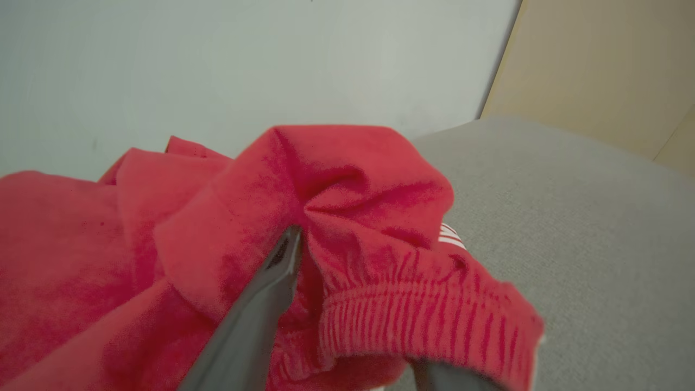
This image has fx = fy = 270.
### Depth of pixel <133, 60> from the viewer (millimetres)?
Roughly 341 mm.

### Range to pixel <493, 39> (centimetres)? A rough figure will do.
Roughly 72 cm.

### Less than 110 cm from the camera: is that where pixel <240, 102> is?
Yes.

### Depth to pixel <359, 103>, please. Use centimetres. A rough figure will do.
Roughly 61 cm.

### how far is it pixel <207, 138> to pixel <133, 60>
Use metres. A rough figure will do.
Roughly 0.14 m.

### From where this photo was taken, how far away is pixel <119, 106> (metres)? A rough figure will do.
Roughly 0.36 m.

